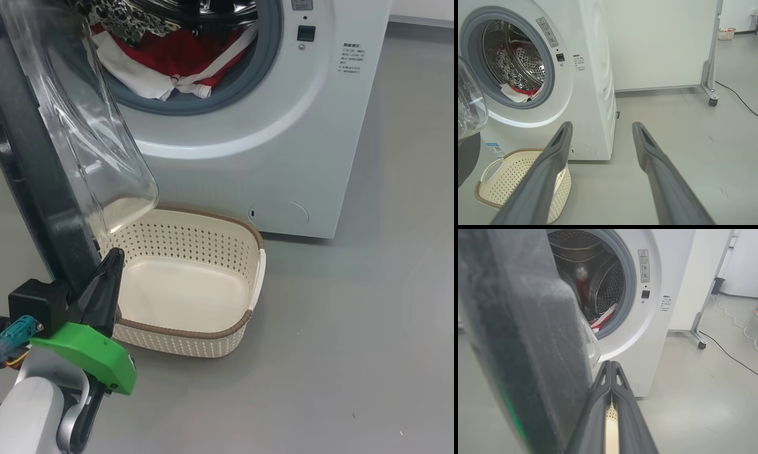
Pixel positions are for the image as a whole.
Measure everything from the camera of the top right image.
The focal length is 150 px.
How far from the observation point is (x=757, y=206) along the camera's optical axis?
0.445 metres

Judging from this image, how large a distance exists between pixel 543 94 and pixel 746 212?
68.3 cm

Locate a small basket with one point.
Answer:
(726, 33)

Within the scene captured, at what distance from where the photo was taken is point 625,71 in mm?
972

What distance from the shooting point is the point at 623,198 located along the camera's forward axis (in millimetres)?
497

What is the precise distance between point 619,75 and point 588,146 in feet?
1.880

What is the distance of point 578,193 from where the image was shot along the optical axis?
524mm

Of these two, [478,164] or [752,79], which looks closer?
[478,164]

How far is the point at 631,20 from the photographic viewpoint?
804mm

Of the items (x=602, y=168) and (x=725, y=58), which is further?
(x=725, y=58)

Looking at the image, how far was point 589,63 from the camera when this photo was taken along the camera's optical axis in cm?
40.2

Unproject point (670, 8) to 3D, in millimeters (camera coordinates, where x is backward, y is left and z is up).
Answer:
(-757, -304, 504)

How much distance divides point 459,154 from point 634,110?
31.73 inches

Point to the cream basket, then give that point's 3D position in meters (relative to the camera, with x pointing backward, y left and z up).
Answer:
(506, 177), at (-0.521, 0.363, -0.235)

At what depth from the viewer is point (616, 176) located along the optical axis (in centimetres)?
57.0

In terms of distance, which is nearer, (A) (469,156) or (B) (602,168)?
(A) (469,156)

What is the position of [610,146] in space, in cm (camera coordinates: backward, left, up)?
(-61.6, -1.1, -13.4)

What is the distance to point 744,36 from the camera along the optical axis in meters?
1.970

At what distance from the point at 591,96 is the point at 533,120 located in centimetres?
25.0
